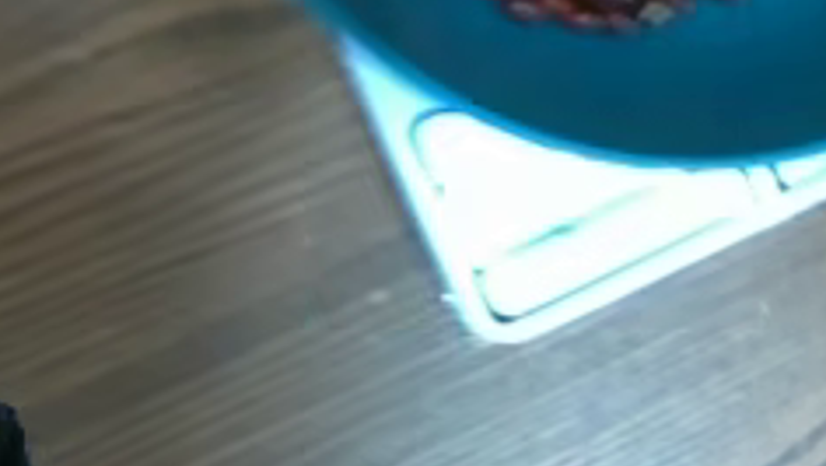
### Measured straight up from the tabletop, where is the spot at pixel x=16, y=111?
0.0 centimeters.

